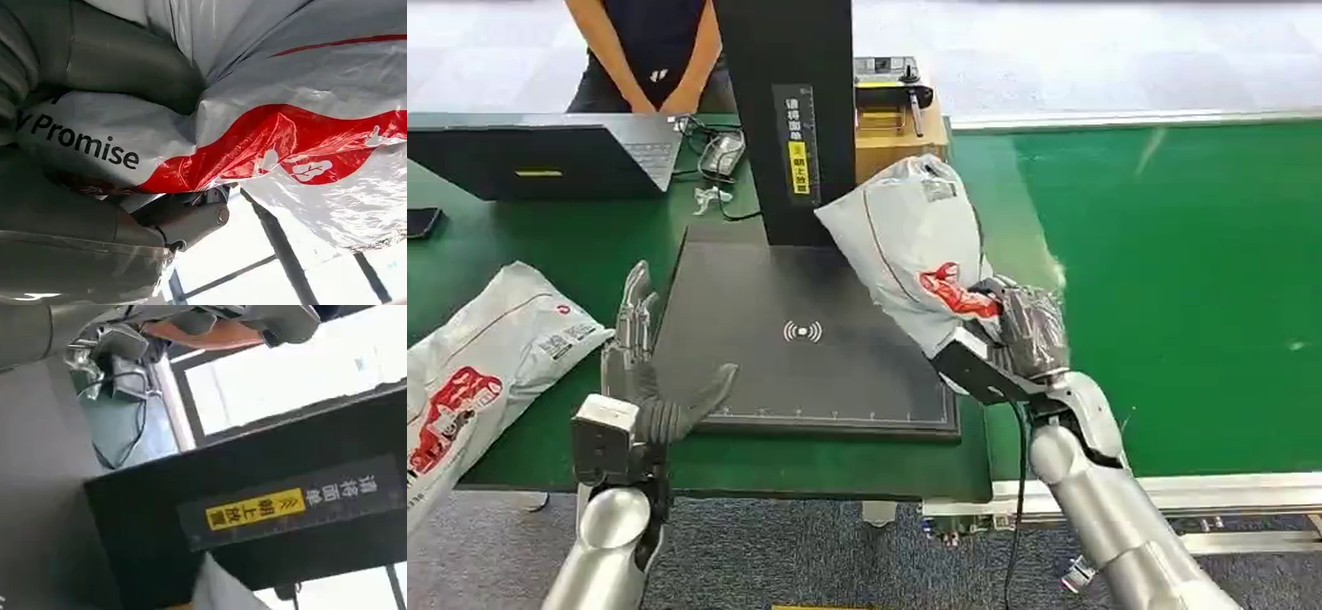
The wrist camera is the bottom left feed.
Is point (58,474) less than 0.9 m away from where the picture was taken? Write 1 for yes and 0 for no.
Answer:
1
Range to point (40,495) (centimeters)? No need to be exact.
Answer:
42 cm.
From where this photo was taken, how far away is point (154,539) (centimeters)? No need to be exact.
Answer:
48 cm.
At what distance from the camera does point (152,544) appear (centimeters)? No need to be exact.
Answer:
48 cm.
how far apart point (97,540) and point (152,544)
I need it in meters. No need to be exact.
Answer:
0.06 m.
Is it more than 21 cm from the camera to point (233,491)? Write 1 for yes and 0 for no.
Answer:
1
